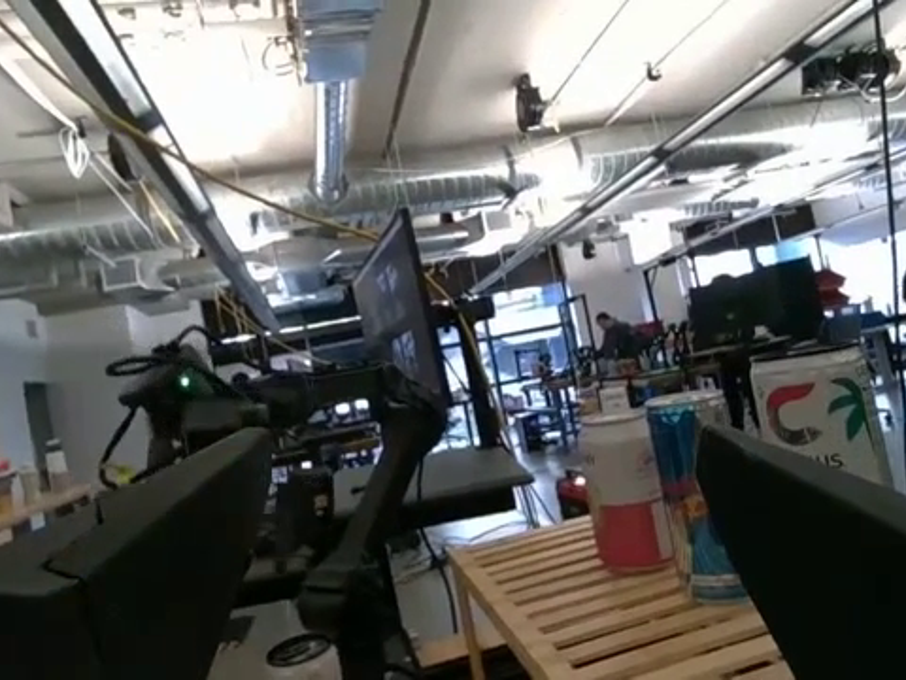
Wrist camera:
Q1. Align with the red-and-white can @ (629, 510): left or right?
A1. right

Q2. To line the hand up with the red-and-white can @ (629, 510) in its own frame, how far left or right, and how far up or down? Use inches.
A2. right: 5.5 in, down: 9.2 in

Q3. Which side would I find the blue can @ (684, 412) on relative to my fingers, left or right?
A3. right

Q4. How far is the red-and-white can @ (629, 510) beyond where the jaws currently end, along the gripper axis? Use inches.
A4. 11.9 in

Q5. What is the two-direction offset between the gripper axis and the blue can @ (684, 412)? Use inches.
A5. right: 6.1 in, down: 5.1 in

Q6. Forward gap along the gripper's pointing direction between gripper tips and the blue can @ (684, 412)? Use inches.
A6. 10.4 in

